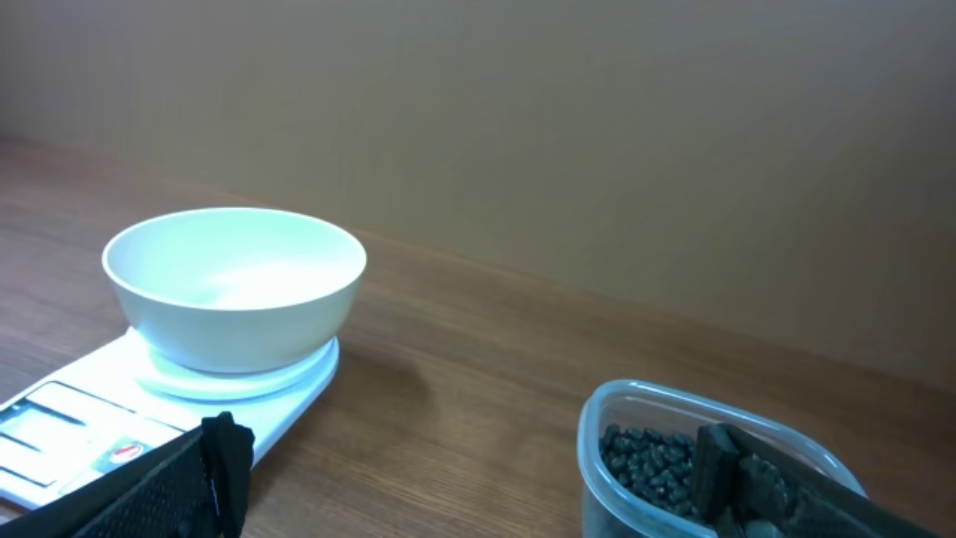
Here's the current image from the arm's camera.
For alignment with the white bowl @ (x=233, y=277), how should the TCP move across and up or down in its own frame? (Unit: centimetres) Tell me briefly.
You'd move 20.2 cm left and 10.3 cm down.
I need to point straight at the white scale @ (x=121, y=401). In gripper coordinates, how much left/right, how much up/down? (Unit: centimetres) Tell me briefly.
Go 22.3 cm left and 13.1 cm down.
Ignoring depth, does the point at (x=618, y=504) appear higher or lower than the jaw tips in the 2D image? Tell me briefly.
In the 2D image, the point at (x=618, y=504) appears lower than the jaw tips.
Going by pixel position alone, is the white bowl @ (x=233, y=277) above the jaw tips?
Yes.
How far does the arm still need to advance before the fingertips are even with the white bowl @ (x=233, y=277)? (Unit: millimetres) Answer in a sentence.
The along-axis distance from the fingertips to the white bowl @ (x=233, y=277) works out to 291 mm.
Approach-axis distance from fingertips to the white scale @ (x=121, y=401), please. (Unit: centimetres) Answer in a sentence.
Depth-wise, along the approach, the white scale @ (x=121, y=401) lies in front of the fingers by 16.7 cm.
